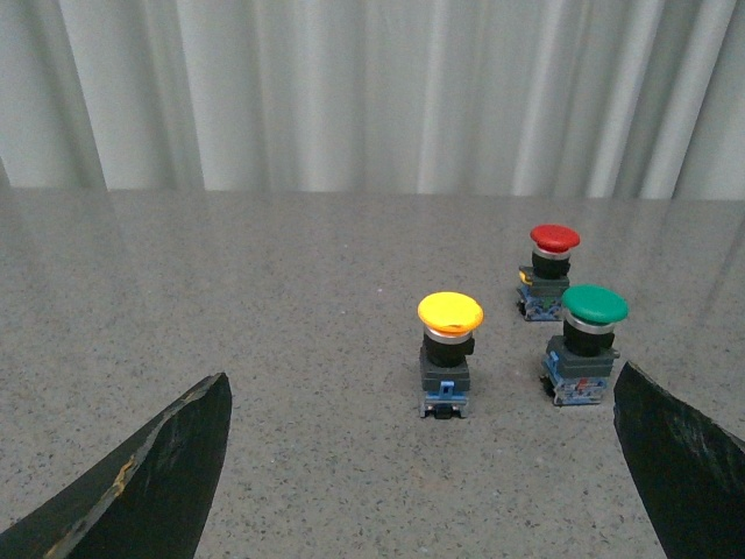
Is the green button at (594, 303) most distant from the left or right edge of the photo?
left
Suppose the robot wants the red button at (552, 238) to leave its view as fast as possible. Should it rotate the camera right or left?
left
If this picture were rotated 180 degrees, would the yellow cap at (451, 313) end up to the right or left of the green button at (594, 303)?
right
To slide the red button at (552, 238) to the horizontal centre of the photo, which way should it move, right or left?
left
